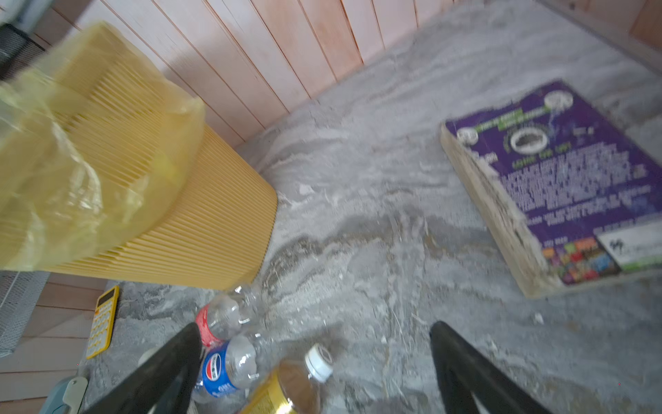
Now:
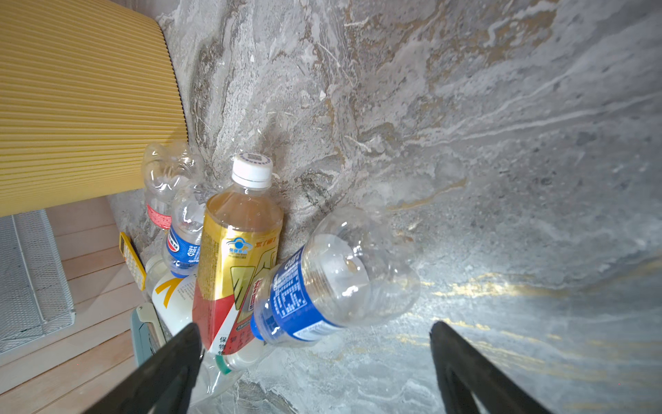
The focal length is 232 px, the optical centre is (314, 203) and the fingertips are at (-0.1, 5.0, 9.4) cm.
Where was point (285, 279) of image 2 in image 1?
out of view
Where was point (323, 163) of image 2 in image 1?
[368, 385]
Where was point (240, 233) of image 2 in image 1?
[293, 410]
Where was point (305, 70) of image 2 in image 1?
[377, 315]
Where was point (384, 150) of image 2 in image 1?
[417, 410]
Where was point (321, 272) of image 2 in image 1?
out of view
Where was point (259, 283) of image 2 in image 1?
out of view
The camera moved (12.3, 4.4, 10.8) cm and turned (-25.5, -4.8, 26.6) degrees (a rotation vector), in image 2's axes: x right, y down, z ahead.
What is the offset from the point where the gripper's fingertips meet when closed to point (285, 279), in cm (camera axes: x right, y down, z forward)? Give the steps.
In image 1: out of view, so can't triangulate
Depth ≈ 16.2 cm
Right of the camera ≈ -2.0 cm
Down from the camera ≈ 5.0 cm
From the fingertips = (right, down, depth) - fingertips = (-2.0, 5.0, 16.2) - (-0.1, 5.0, 9.4) = (-1.9, 0.0, 6.8) cm
Between the fingers? no
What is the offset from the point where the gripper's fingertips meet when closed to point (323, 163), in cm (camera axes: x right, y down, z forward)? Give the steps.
In image 1: (368, 385)
Lens distortion: small
With the camera's turn undone = (368, 385) rotated by (25.5, 4.8, -26.6) degrees = (421, 222)
Shift in x = 421 - 323 = 98 px
Pixels from centre = 421 - 314 = 107 px
Depth = (focal length × move right - pixels from centre × move ahead) / shift = (232 × 12.3 - 107 × 10.8) / 98 = (2853.6 - 1155.6) / 98 = 1698 / 98 = 17.3 cm
Right of the camera ≈ 0.6 cm
Down from the camera ≈ -2.7 cm
From the fingertips = (right, down, depth) - fingertips = (0.6, -2.7, 17.3) - (-0.1, 5.0, 9.4) = (0.7, -7.7, 7.9) cm
Between the fingers? no
